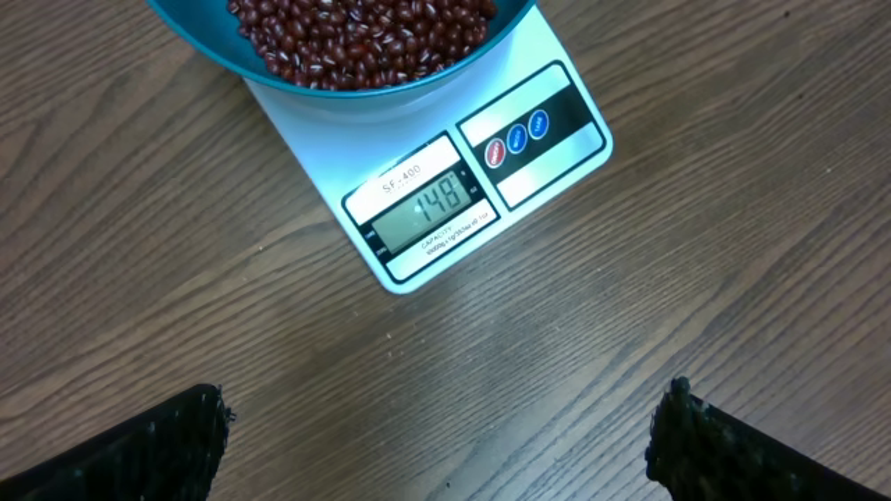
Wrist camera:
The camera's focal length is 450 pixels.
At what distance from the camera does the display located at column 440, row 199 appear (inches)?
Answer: 9.7 inches
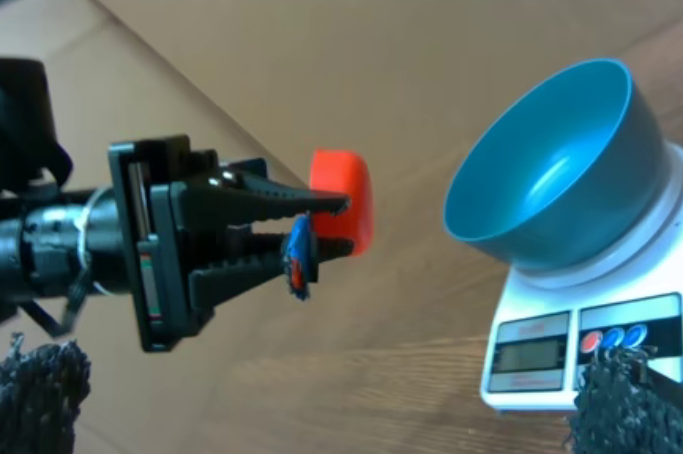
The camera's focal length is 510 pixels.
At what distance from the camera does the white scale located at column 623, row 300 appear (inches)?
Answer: 12.6 inches
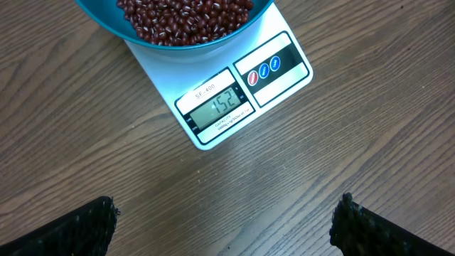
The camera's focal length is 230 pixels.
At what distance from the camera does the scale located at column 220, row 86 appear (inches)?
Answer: 9.6 inches
